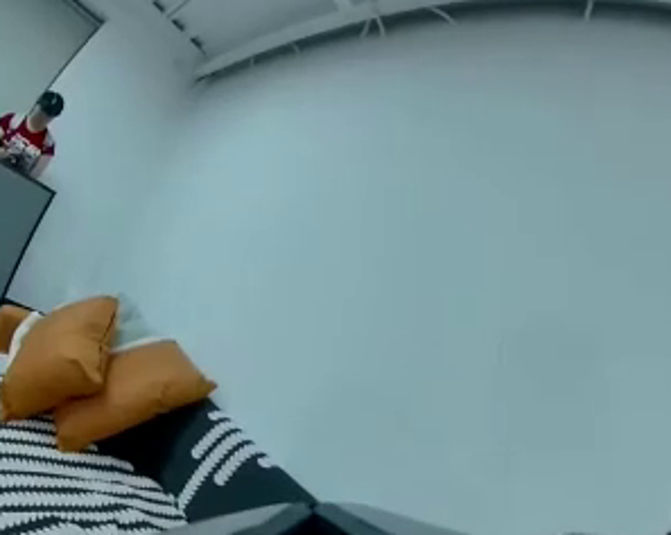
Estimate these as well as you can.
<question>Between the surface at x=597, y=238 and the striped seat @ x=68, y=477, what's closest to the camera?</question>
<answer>the striped seat @ x=68, y=477</answer>
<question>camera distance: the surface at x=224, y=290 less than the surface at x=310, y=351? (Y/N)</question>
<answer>N</answer>
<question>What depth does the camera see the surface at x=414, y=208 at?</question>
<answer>1053 millimeters</answer>
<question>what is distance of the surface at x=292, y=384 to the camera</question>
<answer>911 millimeters</answer>
